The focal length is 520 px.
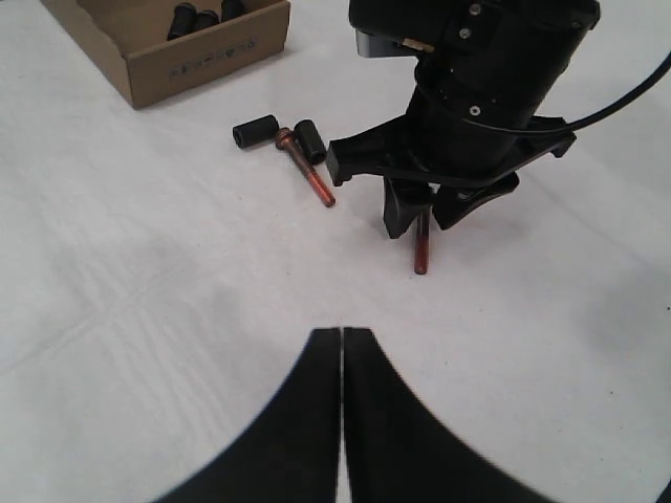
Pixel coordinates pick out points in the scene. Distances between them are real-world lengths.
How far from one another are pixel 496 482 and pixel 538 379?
1.092 feet

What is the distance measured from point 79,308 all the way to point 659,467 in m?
0.394

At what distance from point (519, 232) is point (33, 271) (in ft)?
1.170

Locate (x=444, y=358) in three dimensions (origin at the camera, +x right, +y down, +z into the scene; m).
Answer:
(0.074, 0.089, 0.355)

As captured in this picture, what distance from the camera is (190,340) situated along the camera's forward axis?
1.076 ft

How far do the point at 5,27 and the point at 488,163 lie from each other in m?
0.389

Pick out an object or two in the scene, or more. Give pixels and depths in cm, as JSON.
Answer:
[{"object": "cardboard box", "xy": [179, 63], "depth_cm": 39.4}, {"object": "bolt", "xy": [419, 246], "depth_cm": 39.0}]

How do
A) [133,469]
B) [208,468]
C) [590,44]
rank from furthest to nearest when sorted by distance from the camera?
[590,44] → [133,469] → [208,468]

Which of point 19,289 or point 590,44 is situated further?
point 590,44

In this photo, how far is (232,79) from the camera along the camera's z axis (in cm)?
44.1

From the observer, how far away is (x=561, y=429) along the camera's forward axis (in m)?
0.349

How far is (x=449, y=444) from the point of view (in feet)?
0.235

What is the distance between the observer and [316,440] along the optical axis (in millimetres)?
73

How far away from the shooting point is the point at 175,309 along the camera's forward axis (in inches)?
13.19

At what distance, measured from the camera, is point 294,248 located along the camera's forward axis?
0.374 metres

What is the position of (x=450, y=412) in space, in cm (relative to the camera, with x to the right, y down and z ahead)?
(7.4, 11.9, 33.8)

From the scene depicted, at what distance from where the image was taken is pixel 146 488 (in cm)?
28.8
